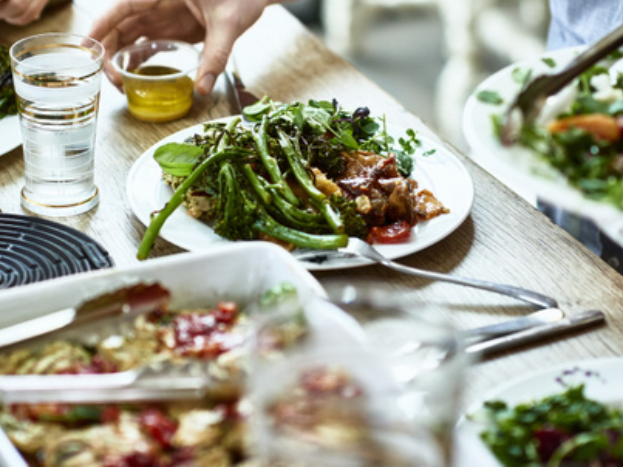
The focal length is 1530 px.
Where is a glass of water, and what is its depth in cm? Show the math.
Location: (57, 119)
Edge pixels: (56, 34), (59, 215)
Span in the image = √((59 − 56)² + (215 − 34)²) = 181 px
Physical span ≈ 14.0 cm
Distance = focal length × physical span ÷ span in the image = 1530 × 14.0 ÷ 181 = 118.3 cm
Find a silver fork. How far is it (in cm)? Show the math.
Location: (390, 263)
Edge pixels: (297, 251), (557, 303)
Span in the image = √((557 − 297)² + (303 − 251)²) = 265 px
Physical span ≈ 19.5 cm
Distance = focal length × physical span ÷ span in the image = 1530 × 19.5 ÷ 265 = 112.6 cm
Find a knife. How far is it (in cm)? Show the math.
Location: (535, 334)
Edge pixels: (467, 353), (605, 314)
Span in the image = √((605 − 467)² + (353 − 314)²) = 143 px
Physical span ≈ 10.0 cm
Distance = focal length × physical span ÷ span in the image = 1530 × 10.0 ÷ 143 = 107.0 cm
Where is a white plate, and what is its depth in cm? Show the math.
Location: (204, 237)
Edge pixels: (130, 203), (470, 203)
Span in the image = 470 − 130 = 340 px
Physical span ≈ 27.0 cm
Distance = focal length × physical span ÷ span in the image = 1530 × 27.0 ÷ 340 = 121.5 cm
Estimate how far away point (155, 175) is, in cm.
123.6
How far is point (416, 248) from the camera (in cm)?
114.4
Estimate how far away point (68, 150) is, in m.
1.183
